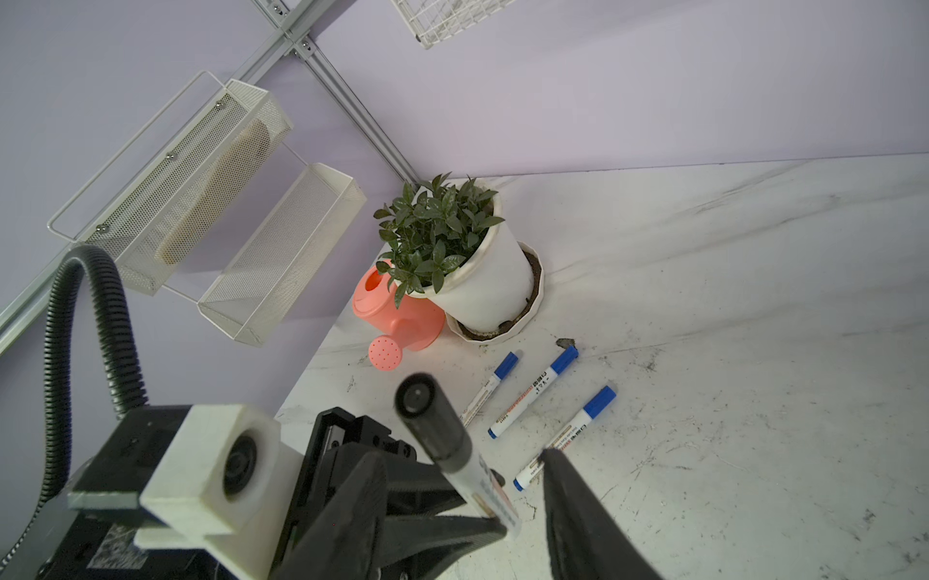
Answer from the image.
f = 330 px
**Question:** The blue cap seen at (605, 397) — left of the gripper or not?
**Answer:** no

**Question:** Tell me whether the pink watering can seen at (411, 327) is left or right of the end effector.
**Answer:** left

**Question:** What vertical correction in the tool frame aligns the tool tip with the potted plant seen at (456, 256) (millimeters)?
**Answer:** 35 millimeters down

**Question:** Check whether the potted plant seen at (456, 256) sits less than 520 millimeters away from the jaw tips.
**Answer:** yes

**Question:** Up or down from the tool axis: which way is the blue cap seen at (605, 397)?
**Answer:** down

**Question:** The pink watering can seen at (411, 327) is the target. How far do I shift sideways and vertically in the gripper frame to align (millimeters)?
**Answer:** 72 millimeters to the left, 177 millimeters down

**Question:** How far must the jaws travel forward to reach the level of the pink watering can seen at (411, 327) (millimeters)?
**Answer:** 333 millimeters

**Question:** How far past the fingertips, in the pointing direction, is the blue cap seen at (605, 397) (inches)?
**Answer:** 7.4 inches

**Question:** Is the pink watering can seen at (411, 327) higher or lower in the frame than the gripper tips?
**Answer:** higher

